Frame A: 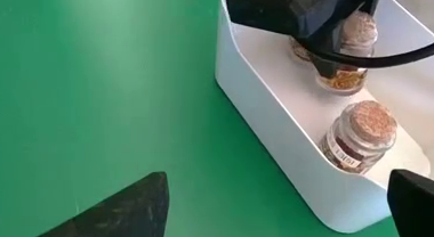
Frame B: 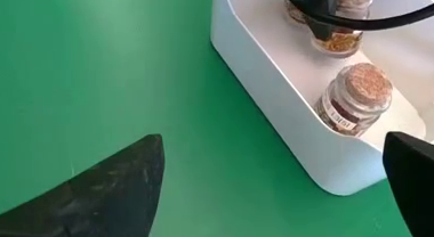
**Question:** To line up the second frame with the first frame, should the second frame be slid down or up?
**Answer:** down

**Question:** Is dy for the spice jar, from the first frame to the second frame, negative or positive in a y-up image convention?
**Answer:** positive

